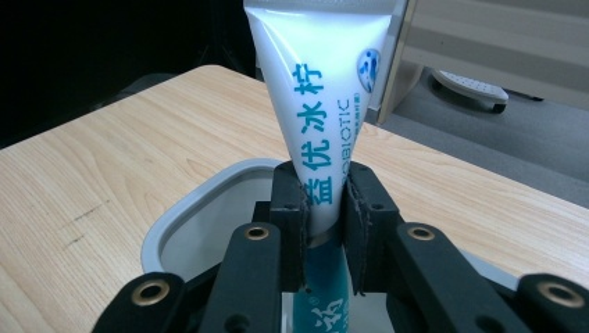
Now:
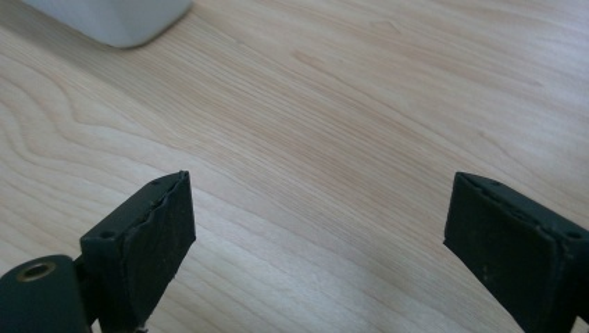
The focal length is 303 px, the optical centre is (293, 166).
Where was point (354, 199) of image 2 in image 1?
out of view
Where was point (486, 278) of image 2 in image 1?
on the gripper
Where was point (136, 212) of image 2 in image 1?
on the gripper
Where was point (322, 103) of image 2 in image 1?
out of view
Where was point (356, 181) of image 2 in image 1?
out of view
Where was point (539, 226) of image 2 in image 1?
on the gripper
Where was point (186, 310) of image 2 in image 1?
out of view
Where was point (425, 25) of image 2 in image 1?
out of view
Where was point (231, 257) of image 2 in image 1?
out of view
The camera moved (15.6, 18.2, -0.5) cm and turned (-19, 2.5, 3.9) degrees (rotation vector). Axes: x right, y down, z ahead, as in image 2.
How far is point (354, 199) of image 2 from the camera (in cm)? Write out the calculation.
Match in image 1: out of view, so can't triangulate
Estimated depth ~ 14.4 cm
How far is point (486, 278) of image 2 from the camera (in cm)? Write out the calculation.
Match in image 1: it moves with the camera, so can't triangulate
Estimated depth ~ 8.0 cm
